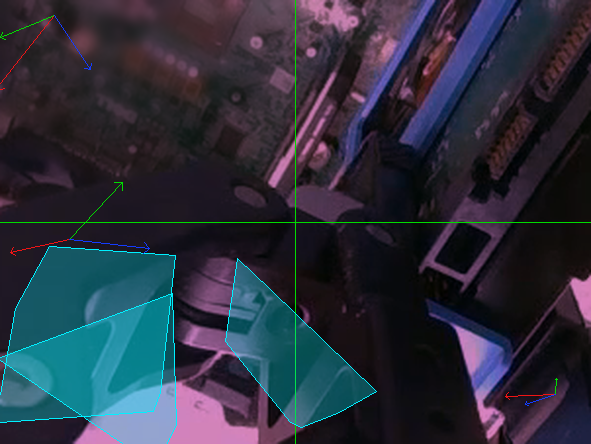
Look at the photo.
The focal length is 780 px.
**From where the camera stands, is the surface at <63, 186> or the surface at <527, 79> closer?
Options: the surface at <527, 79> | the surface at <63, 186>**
the surface at <527, 79>

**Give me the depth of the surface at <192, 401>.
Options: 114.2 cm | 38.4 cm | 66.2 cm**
38.4 cm

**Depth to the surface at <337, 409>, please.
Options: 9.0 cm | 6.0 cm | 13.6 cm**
9.0 cm

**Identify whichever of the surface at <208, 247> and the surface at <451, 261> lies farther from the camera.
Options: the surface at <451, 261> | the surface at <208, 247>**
the surface at <451, 261>

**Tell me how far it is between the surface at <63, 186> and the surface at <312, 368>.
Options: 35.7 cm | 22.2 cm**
35.7 cm

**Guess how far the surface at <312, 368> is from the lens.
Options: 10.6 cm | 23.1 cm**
10.6 cm

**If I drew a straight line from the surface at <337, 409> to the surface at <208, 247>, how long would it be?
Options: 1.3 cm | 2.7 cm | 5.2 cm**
2.7 cm

